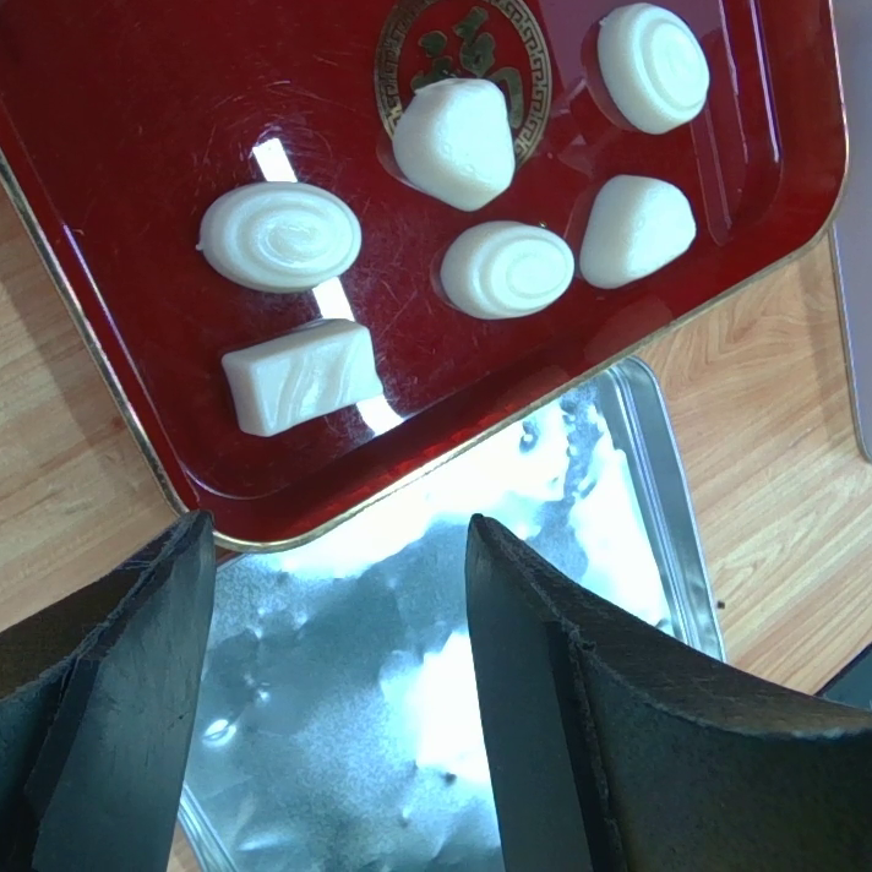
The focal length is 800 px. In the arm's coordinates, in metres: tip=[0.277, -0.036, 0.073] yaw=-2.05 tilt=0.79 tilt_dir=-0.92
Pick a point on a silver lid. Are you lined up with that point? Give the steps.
Silver lid: at (431, 669)
Going straight down, the gripper lands at: (246, 470)
Offset right in the image: about 0.060 m
Offset up in the image: about -0.069 m
Image right, in the arm's axes = (cos(yaw), sin(yaw)) = (cos(-2.05), sin(-2.05)) = (-0.461, -0.887)
Image up, in the arm's axes = (-sin(yaw), cos(yaw)) = (0.887, -0.461)
Move = offset right * image right + offset up * image up = 0.060 * (-0.461, -0.887) + (-0.069) * (0.887, -0.461) = (-0.089, -0.021) m
Goal = tip + move = (0.277, -0.036) + (-0.089, -0.021) = (0.188, -0.057) m
Distance to move = sqrt((-0.089)^2 + (-0.021)^2) = 0.091 m
Lined up (within 0.02 m)? 0.091 >= 0.02, so no
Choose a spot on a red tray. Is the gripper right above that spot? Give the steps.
Red tray: at (102, 139)
Going straight down, the gripper lands at: (246, 470)
Offset right in the image: about -0.033 m
Offset up in the image: about 0.080 m
Image right, in the arm's axes = (cos(yaw), sin(yaw)) = (cos(-2.05), sin(-2.05)) = (-0.461, -0.887)
Image up, in the arm's axes = (-sin(yaw), cos(yaw)) = (0.887, -0.461)
Move = offset right * image right + offset up * image up = -0.033 * (-0.461, -0.887) + 0.080 * (0.887, -0.461) = (0.086, -0.008) m
Goal = tip + move = (0.277, -0.036) + (0.086, -0.008) = (0.363, -0.044) m
Distance to move = sqrt(0.086^2 + (-0.008)^2) = 0.086 m
Lined up (within 0.02 m)? 0.086 >= 0.02, so no
